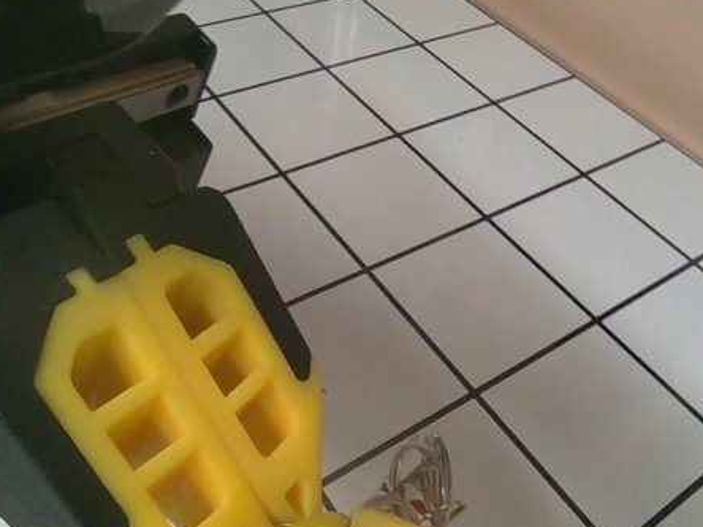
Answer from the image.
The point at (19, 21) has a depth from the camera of 2.9 inches.
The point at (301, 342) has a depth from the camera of 4.6 inches.
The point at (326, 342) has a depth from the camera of 13.3 inches.
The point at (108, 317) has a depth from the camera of 3.7 inches.
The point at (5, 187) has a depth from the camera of 3.7 inches.
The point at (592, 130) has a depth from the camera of 20.2 inches.
